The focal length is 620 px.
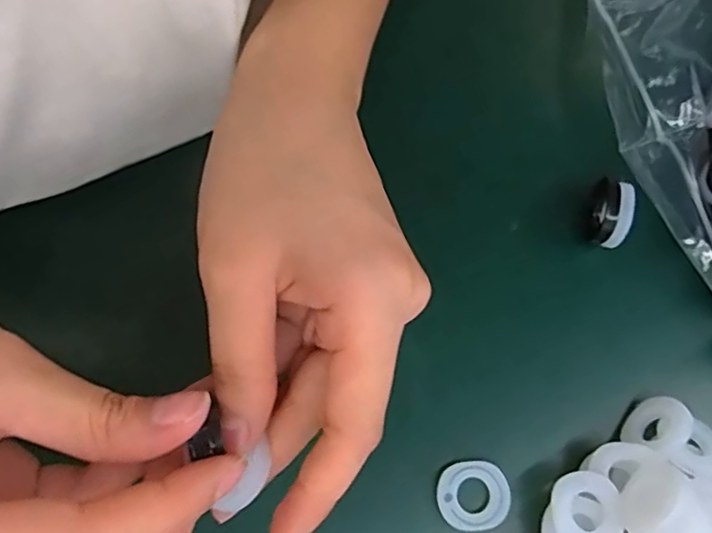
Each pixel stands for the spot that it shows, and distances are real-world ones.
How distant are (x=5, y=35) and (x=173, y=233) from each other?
11.9 cm

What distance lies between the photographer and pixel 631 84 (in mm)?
270

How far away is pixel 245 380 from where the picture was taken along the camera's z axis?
0.175 metres

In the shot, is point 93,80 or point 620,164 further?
point 620,164

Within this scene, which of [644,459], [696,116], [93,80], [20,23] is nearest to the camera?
[20,23]

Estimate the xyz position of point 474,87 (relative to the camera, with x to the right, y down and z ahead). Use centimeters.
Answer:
(6.1, -9.2, 32.1)

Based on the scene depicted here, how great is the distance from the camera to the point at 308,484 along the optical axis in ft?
0.544

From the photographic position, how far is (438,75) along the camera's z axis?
33.2 centimetres

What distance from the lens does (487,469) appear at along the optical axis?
0.236 m

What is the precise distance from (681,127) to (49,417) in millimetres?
260

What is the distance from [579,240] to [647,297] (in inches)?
1.45

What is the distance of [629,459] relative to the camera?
0.225 meters

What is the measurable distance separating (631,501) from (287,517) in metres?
0.125

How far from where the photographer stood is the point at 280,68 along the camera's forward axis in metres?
0.195

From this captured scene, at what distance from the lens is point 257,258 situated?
6.72 inches

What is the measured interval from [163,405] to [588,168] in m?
0.205

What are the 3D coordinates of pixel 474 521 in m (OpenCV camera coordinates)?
(0.044, 0.096, 0.232)

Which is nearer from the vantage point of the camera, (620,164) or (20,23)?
(20,23)

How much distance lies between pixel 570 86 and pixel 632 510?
0.618 ft

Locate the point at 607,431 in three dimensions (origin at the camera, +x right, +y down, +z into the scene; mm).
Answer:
(104, 68, 254)

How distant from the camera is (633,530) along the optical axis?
0.209m

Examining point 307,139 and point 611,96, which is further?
point 611,96

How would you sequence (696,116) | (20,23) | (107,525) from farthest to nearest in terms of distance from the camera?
(696,116) → (20,23) → (107,525)
